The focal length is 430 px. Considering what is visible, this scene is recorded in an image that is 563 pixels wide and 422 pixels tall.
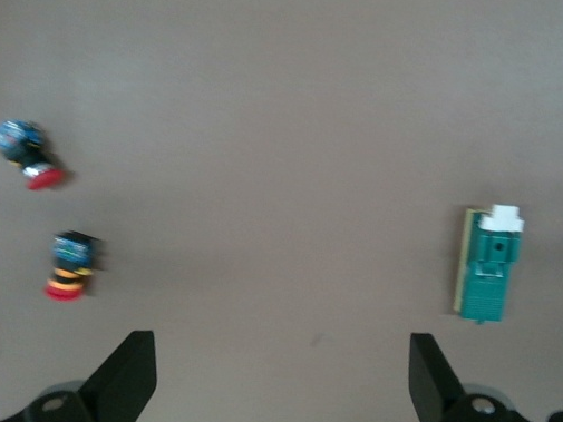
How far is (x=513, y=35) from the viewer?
0.435 m

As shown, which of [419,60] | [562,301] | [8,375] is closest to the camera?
[419,60]

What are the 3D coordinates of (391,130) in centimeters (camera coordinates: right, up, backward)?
(12.2, 8.9, -46.7)

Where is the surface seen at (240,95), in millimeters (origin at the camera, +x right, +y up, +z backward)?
(-45, 129, -478)

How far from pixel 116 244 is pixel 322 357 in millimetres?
282

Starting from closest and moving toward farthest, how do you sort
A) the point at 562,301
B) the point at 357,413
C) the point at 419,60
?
the point at 419,60, the point at 562,301, the point at 357,413

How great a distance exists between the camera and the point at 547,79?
0.440 m

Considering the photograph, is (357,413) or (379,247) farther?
(357,413)

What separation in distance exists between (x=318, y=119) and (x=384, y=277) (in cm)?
19.7

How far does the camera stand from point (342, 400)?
0.535 meters

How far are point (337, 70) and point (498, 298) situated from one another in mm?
306

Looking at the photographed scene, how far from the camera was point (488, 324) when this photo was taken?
1.632 ft

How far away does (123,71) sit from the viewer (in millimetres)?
486

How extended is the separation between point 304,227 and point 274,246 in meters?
0.042

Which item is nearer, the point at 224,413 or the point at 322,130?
the point at 322,130

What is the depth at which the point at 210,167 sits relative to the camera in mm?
497

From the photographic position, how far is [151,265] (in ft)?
1.729

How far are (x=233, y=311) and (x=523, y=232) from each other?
1.145 feet

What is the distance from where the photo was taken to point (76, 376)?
56.6cm

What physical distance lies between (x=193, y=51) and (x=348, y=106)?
0.181m

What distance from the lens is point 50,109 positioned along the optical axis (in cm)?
50.4

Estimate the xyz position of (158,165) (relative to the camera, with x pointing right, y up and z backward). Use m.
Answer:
(-0.140, 0.053, -0.503)
